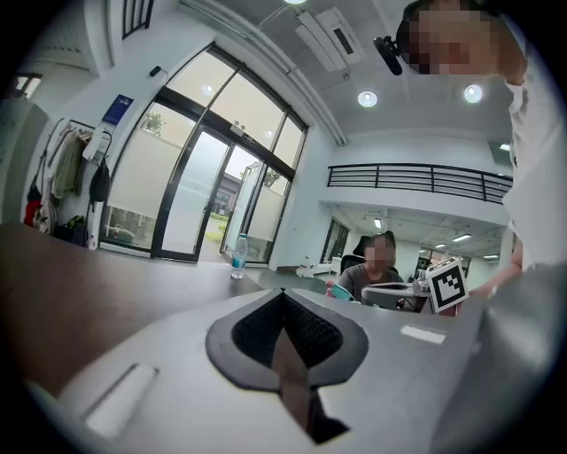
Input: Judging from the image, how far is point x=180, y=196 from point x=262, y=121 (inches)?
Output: About 93.3in.
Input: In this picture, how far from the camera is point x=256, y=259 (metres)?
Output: About 3.224m.
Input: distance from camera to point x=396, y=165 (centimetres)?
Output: About 285.7cm.
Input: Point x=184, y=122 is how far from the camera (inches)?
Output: About 63.4in.
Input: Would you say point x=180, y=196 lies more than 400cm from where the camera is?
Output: No.
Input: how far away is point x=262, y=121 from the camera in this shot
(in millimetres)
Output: About 2616mm.
